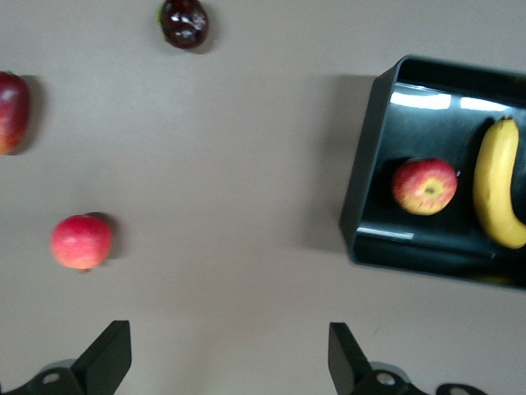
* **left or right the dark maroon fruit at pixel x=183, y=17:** left
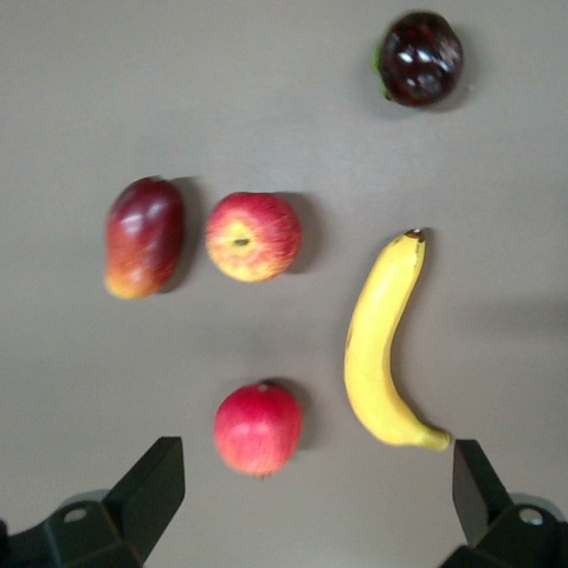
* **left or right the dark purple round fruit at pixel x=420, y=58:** right
